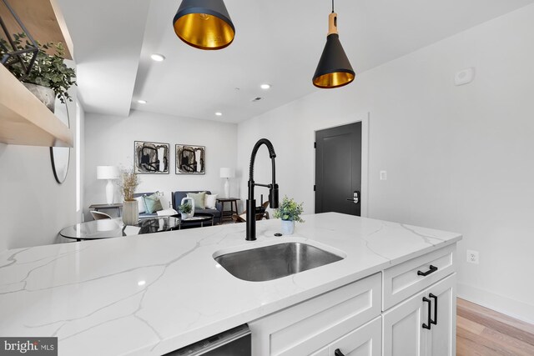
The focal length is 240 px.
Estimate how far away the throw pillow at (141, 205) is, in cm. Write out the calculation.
Edges: (139, 196), (143, 213)
Physical size ≈ 33.7 cm
Size in pixels = √((143 − 139)² + (213 − 196)²) = 17 px
Depth = focal length × physical size / size in pixels = 240 × 33.7 / 17 = 475.8 cm
